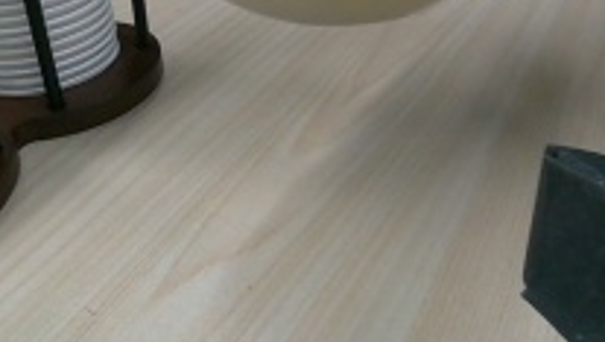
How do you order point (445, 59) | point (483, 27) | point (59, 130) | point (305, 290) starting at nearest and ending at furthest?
point (305, 290) → point (59, 130) → point (445, 59) → point (483, 27)

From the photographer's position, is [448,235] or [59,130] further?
[59,130]

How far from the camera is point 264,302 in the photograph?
191mm

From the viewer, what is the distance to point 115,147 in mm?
257

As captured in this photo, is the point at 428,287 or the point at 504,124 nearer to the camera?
the point at 428,287

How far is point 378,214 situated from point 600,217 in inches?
5.42

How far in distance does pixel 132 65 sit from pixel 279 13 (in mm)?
114

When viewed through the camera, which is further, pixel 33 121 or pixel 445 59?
pixel 445 59

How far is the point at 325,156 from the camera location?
25.1cm

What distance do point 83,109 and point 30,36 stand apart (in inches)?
1.51

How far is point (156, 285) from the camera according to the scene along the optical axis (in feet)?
0.64

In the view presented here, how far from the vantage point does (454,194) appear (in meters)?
0.23

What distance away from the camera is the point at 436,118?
0.27 meters

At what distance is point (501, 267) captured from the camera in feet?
0.67

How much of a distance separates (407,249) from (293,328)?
48 mm

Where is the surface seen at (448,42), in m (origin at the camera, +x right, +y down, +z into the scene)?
(0.071, -0.064, 0.328)

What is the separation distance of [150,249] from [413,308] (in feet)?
0.28

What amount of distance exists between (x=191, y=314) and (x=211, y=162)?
0.250 ft

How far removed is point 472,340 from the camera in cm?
18.2

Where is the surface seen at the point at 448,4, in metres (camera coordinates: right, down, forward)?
(0.081, -0.094, 0.370)

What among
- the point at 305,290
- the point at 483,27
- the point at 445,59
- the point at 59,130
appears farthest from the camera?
the point at 483,27

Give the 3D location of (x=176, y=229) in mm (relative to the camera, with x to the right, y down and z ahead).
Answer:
(-43, 20, 216)

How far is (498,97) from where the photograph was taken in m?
0.28
